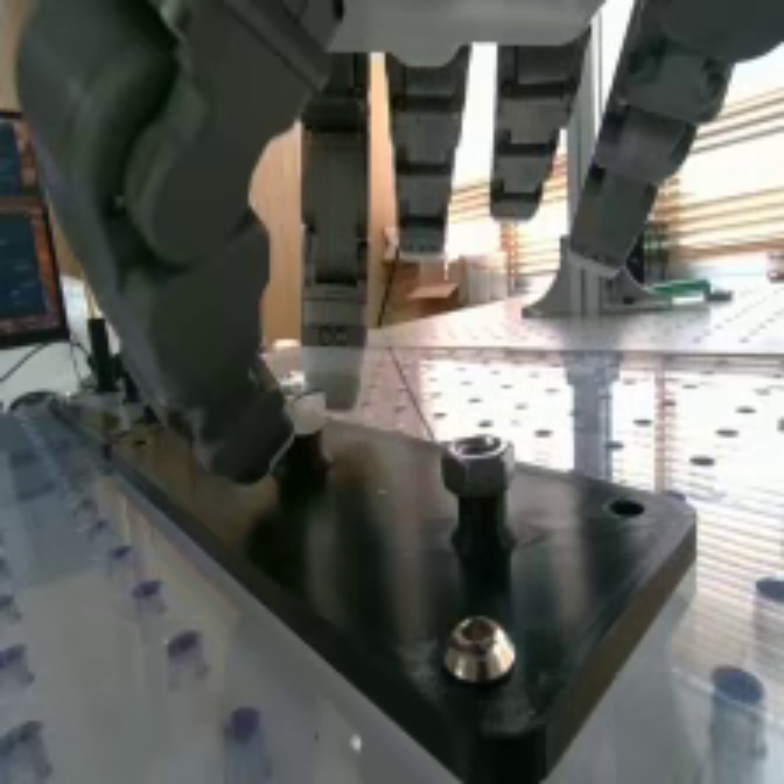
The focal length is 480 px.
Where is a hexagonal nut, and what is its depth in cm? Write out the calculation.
Position in the image: (477, 467)
Edges: (442, 465), (512, 465)
Apparent size = 512 - 442 = 70 px
True size ≈ 1.3 cm
Depth = focal length × true size / apparent size = 480 × 1.3 / 70 = 8.9 cm
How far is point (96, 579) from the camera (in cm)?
11.4
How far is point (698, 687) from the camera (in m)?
0.07
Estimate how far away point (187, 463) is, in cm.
16.2
